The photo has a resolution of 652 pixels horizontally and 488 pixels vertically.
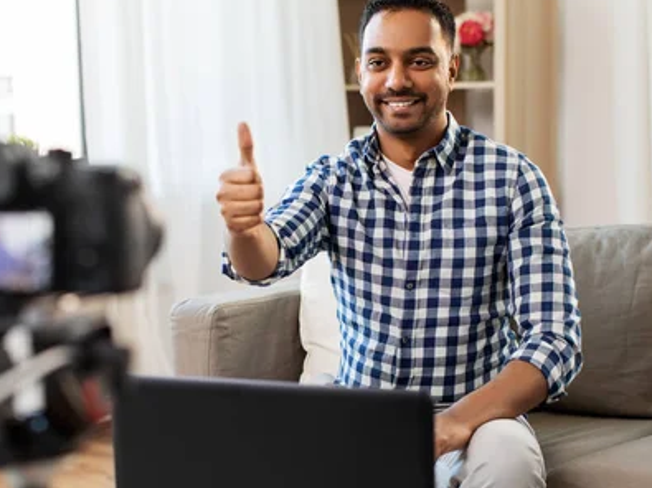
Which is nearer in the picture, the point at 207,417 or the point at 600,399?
the point at 207,417

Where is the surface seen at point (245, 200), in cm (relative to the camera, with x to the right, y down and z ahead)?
(-11, -6, 191)

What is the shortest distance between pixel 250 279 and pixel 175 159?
187 cm

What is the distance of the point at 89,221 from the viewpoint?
0.60 meters

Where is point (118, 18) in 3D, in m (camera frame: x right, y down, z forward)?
(-0.58, -0.63, 3.85)

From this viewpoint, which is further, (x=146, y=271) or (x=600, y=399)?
(x=600, y=399)

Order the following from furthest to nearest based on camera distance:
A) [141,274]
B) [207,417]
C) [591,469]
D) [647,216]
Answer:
[647,216] > [591,469] > [207,417] > [141,274]

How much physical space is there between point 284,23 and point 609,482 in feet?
7.80

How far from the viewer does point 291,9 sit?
14.0 feet

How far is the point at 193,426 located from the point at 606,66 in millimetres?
2963

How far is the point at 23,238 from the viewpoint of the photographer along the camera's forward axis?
605 mm

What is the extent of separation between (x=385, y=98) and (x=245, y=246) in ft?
1.29

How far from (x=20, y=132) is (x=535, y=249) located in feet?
7.08

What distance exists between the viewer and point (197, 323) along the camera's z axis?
253 cm

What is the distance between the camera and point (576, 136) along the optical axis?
4.30 meters

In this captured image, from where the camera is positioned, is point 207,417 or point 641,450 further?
point 641,450

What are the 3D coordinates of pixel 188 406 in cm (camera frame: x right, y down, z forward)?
(-15, 18, 150)

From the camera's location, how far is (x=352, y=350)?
2.33m

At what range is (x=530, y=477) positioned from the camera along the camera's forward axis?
2.06m

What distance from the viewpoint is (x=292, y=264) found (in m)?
2.26

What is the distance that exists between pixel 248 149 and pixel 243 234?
290 mm

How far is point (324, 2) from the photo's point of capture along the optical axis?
4.33 meters

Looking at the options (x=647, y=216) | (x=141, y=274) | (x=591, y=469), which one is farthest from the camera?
(x=647, y=216)
